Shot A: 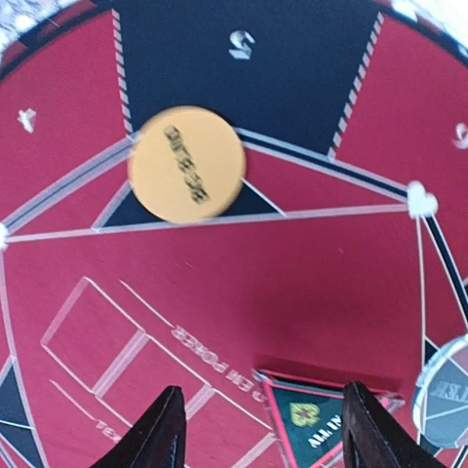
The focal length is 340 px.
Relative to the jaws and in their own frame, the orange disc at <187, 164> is 0.031 m left, 0.053 m up and 0.072 m forward.
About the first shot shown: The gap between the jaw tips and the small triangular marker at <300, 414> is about 0.050 m.
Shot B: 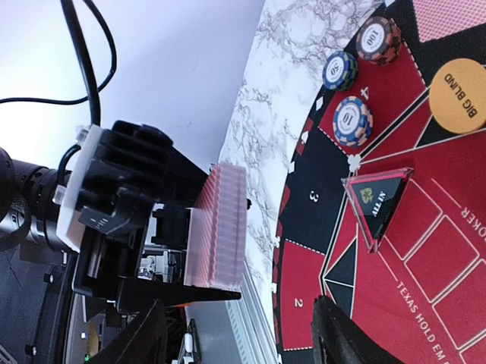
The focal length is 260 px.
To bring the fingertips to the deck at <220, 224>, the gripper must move 0.008 m left, 0.016 m up and 0.038 m forward.
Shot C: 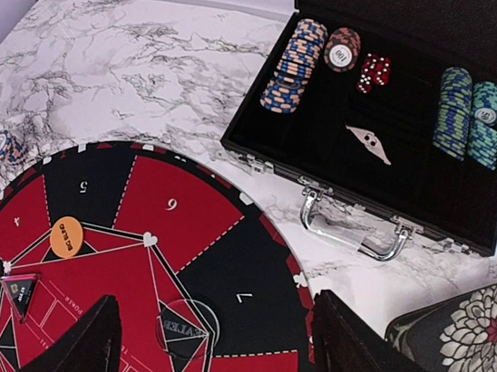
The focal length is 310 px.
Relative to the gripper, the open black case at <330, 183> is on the right.
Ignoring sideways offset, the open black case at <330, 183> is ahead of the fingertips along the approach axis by 0.164 m.
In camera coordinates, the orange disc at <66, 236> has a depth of 0.323 m.
